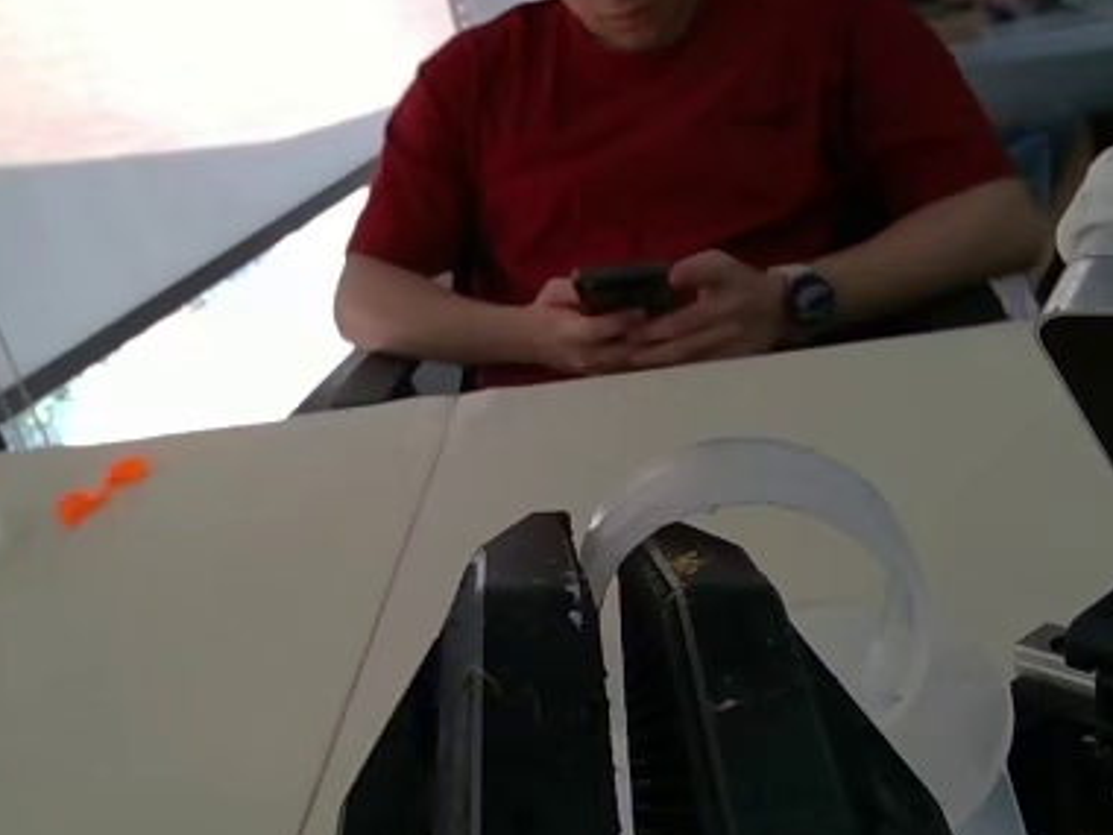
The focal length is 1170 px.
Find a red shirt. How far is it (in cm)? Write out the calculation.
Position in the image: (809, 115)
Edge pixels: (380, 170), (965, 83)
Size in the image = √((965 - 380)² + (170 - 83)²) = 591 px
Physical size ≈ 56.4 cm
Depth = focal length × physical size / size in the image = 1170 × 56.4 / 591 = 111.7 cm
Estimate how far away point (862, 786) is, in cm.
6.7
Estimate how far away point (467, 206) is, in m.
1.18
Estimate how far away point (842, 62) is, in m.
1.09
